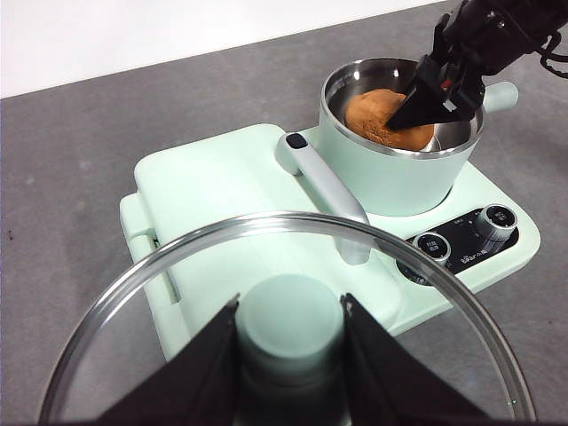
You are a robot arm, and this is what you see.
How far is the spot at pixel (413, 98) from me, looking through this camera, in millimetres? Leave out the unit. 374
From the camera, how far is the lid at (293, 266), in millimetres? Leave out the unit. 329
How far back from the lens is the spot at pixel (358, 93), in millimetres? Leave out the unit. 431
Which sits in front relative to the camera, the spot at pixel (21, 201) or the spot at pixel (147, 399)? spot at pixel (147, 399)
